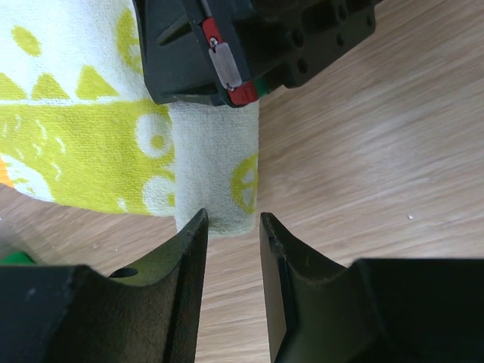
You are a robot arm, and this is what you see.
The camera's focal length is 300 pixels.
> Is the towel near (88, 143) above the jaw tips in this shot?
Yes.
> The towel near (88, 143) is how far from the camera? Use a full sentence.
The photo places the towel at a depth of 16.4 cm.
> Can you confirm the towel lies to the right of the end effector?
No
